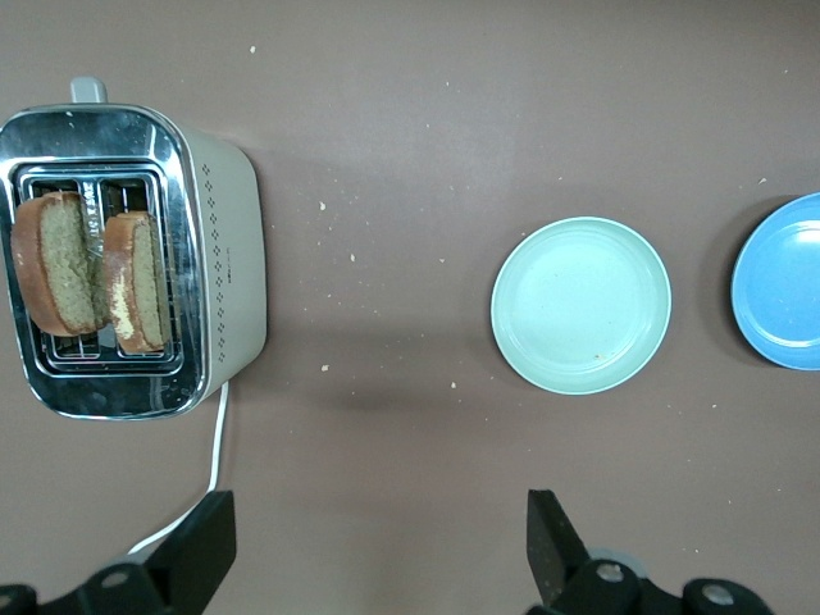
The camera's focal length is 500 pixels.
Q1. What is the 3D position of the bread slice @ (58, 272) relative to the camera, given as x, y, z in m with axes x right, y up, z forward?
A1. (-0.250, 0.029, 0.346)

Q2. Output the position of the toaster minus the position of the fingertips, along camera axes x right, y up, z forward, in m.
A2. (-0.208, 0.180, 0.199)

